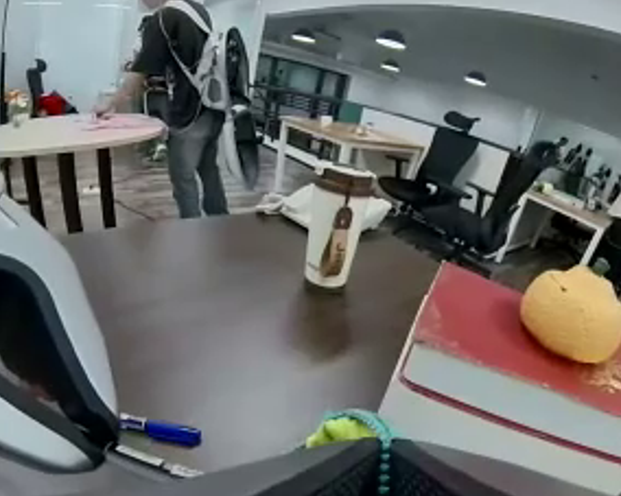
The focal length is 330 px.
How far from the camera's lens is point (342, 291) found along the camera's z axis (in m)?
0.52

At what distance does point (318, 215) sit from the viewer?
46.6 centimetres

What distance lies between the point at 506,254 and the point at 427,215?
115.0 cm

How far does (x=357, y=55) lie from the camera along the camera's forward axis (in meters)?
5.85

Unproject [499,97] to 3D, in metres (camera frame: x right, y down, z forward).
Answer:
(2.963, -2.591, 4.661)

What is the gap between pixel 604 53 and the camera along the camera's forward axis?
3.39m

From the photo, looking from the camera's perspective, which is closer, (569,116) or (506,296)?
(506,296)

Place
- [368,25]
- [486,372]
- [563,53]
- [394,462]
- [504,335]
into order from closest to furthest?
[394,462], [486,372], [504,335], [563,53], [368,25]

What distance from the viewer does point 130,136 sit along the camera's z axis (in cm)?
141.9

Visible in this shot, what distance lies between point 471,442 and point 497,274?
2.62 m

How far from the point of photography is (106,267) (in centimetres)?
49.3

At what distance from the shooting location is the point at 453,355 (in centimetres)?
21.1

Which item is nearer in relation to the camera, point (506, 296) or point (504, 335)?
point (504, 335)

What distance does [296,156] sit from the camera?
4468 millimetres

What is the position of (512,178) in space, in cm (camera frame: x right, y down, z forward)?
(132.3, -50.6, 193.1)

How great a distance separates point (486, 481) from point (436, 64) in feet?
21.03

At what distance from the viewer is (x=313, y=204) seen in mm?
471

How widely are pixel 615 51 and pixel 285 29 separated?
5.49 metres

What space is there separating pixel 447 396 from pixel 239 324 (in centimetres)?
27.5

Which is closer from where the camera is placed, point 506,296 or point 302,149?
point 506,296

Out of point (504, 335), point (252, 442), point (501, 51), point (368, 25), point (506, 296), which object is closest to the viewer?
point (504, 335)

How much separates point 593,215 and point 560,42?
3.68 metres

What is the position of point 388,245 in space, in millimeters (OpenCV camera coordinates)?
(171, -7, 725)
